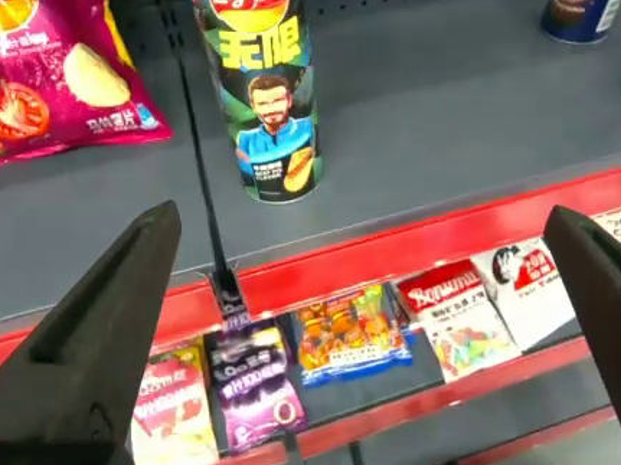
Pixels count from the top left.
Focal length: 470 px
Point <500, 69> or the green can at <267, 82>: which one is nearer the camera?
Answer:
green can at <267, 82>
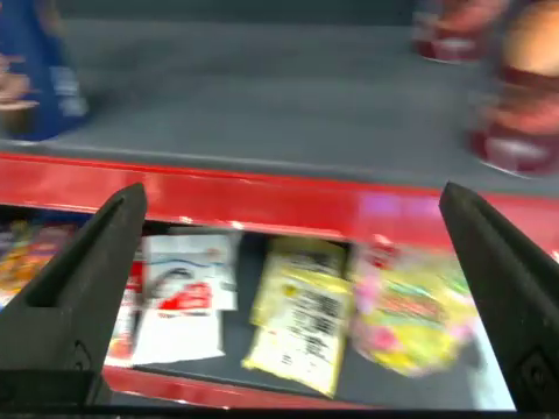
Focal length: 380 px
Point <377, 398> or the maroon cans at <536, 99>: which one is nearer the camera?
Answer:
maroon cans at <536, 99>
